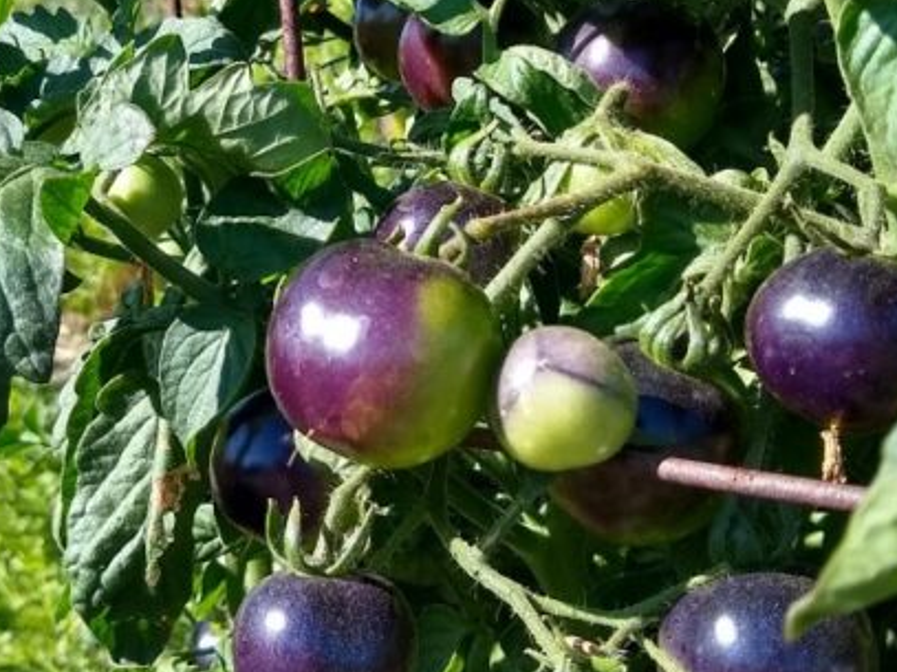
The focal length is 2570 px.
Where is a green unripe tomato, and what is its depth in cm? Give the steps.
Position in the image: (563, 399)
Edges: (536, 329), (587, 465)
Apparent size = √((587 − 536)² + (465 − 329)²) = 145 px
True size ≈ 2.7 cm
Depth = focal length × true size / apparent size = 2570 × 2.7 / 145 = 47.9 cm
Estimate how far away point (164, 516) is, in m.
0.62
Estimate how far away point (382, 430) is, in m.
0.50
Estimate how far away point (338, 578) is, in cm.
54.6
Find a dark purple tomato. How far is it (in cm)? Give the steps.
Position in the image: (382, 353)
Edges: (274, 309), (485, 399)
Apparent size = √((485 − 274)² + (399 − 309)²) = 229 px
True size ≈ 4.5 cm
Depth = focal length × true size / apparent size = 2570 × 4.5 / 229 = 50.5 cm
